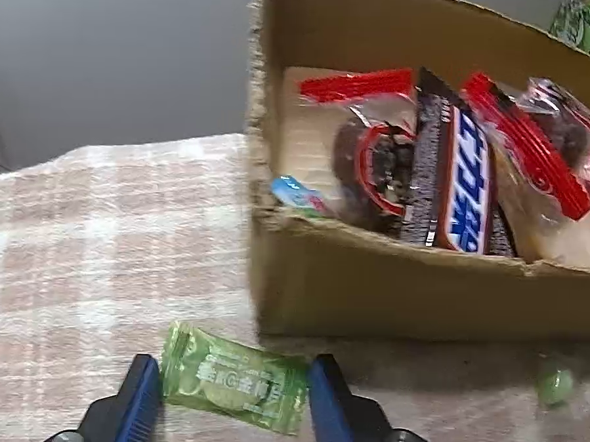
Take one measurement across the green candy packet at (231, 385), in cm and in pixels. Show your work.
True size ~ 2.4 cm
Endpoints: (224, 415), (242, 344)
Apparent size = sqrt((242 - 224)**2 + (415 - 344)**2) = 73 px
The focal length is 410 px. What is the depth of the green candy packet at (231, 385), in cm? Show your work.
Depth = focal length * true size / apparent size = 410 * 2.4 / 73 = 13.5 cm
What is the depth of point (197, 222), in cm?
15.6
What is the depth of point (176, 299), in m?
0.138
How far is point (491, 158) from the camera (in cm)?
10.9
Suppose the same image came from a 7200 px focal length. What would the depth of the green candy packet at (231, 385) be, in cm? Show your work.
Depth = focal length * true size / apparent size = 7200 * 2.4 / 73 = 236.7 cm
